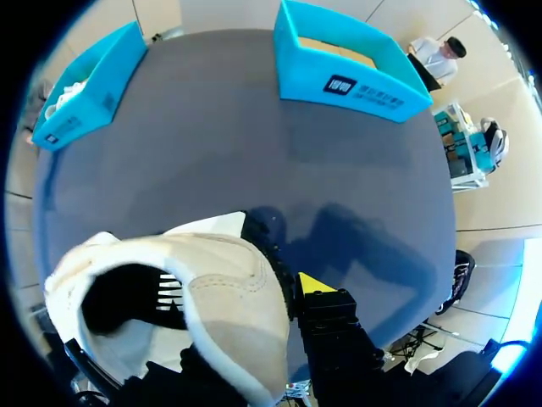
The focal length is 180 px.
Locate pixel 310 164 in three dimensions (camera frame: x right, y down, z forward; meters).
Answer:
(0.050, -0.082, 0.321)

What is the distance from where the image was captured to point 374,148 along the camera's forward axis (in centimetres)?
36.2

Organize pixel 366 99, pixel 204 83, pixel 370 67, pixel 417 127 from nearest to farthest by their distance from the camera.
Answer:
pixel 370 67 < pixel 204 83 < pixel 366 99 < pixel 417 127

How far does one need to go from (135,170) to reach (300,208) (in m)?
0.325

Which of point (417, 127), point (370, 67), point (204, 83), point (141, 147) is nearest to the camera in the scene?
point (370, 67)

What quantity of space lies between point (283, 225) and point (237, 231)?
0.639ft

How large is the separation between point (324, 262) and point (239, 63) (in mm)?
478

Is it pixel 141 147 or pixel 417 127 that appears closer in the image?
pixel 141 147

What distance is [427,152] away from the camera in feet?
1.394

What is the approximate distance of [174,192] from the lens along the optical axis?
26.3 cm

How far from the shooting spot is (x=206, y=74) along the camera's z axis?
0.290 m

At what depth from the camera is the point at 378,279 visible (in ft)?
1.097

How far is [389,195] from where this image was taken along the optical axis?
14.17 inches

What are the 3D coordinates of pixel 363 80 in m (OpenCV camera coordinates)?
(0.153, -0.245, 0.249)

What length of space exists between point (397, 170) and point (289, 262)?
0.345 meters

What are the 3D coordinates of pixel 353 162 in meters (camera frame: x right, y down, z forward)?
(0.147, -0.096, 0.343)

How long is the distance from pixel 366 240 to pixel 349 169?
0.150m

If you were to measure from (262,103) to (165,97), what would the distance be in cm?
21.9

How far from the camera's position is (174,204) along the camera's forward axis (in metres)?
0.261

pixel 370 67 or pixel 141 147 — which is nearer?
pixel 370 67

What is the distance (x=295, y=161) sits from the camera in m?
0.315

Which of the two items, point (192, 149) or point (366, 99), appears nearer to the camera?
point (192, 149)

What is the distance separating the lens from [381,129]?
0.377 m
